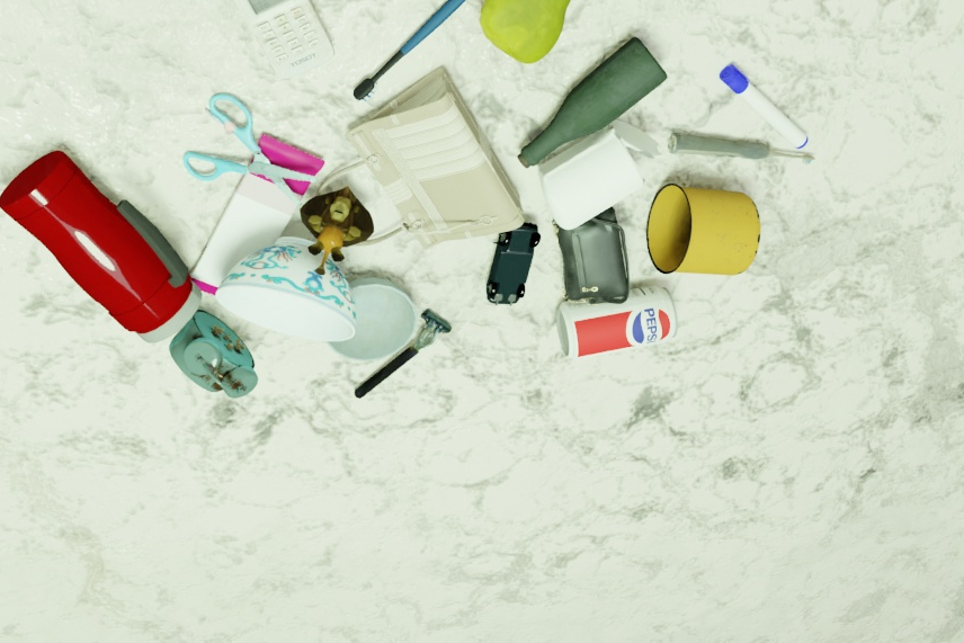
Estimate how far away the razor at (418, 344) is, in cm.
121.4
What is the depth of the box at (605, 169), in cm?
109.7
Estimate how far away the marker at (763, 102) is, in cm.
113.8
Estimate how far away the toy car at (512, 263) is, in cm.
116.5
